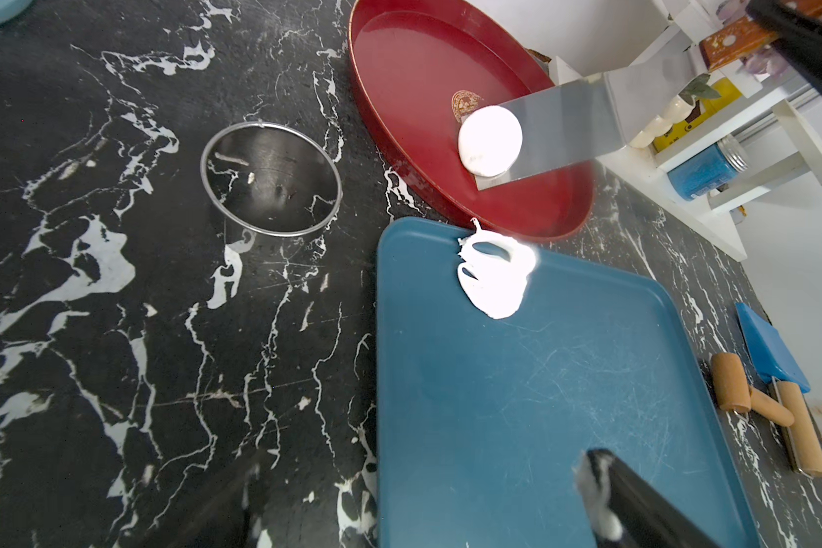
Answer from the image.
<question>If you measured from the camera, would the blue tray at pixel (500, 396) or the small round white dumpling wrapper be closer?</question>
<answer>the blue tray</answer>
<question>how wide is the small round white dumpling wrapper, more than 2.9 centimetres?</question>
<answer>yes</answer>
